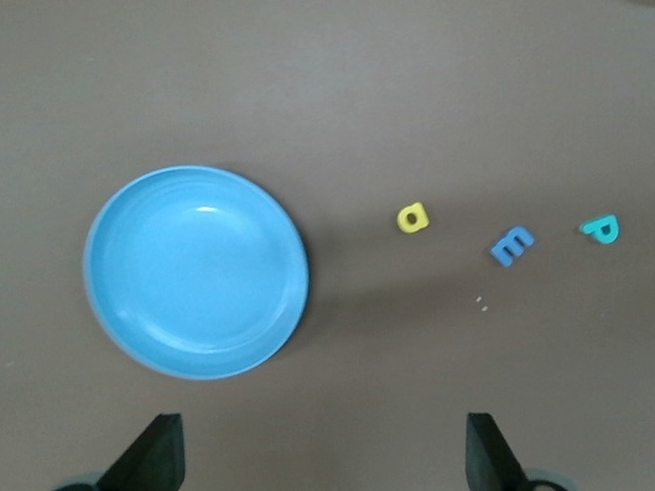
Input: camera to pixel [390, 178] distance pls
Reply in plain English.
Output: The estimated depth of pixel [390, 178] from the camera is 0.435 m.
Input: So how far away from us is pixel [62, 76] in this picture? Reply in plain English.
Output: The range from the camera to pixel [62, 76] is 0.430 m.
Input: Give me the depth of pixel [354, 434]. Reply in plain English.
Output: Seen from the camera, pixel [354, 434] lies at a depth of 0.489 m.
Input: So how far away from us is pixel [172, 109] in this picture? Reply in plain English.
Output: The z-distance from the camera to pixel [172, 109] is 0.432 m.
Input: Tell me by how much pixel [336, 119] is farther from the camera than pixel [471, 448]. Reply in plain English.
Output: With pixel [471, 448] set to zero depth, pixel [336, 119] sits at 0.284 m.
